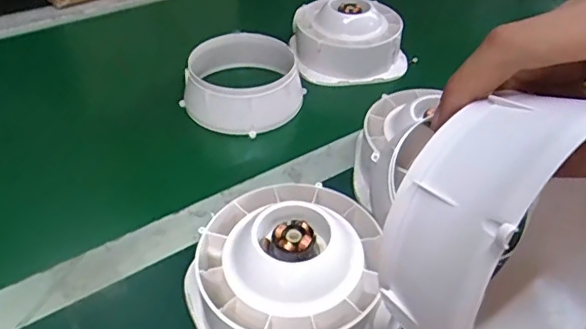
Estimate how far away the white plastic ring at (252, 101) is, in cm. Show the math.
Endpoints: (183, 91), (306, 91)
Actual size ≈ 13.4 cm
Size in the image = 306 - 183 = 123 px
Focal length ≈ 540 px
Distance = focal length × actual size / size in the image = 540 × 13.4 / 123 = 58.8 cm
